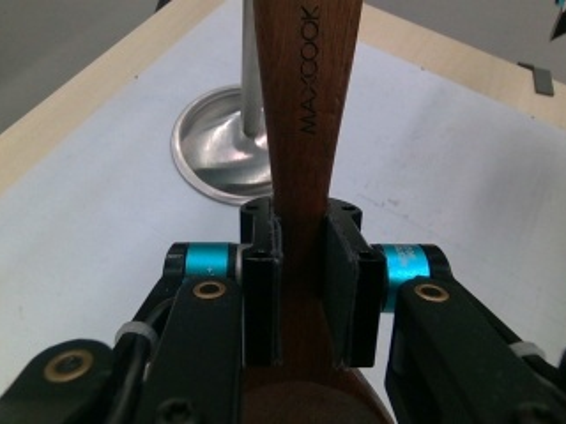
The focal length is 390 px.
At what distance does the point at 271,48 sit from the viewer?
0.080 metres

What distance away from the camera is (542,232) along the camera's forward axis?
14.05 inches

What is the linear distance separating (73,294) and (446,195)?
0.333 m

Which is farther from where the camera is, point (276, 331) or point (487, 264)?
point (487, 264)

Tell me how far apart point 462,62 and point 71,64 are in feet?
4.114

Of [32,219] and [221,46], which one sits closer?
[32,219]

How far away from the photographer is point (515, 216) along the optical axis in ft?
1.188

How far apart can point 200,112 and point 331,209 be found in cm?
30.9

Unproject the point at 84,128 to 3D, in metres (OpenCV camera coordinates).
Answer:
(-0.194, -0.082, 0.362)

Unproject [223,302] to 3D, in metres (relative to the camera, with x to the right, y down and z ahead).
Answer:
(-0.010, 0.016, 0.065)

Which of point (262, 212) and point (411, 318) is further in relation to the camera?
point (262, 212)

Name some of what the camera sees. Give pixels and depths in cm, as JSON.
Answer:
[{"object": "spatula handle", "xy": [308, 80], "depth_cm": 8.2}]

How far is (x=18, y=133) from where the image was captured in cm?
37.2

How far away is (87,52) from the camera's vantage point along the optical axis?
1.288 m

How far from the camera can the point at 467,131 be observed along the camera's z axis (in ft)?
1.338

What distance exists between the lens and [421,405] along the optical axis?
66 mm

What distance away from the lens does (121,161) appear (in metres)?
0.348

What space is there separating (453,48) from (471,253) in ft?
0.964
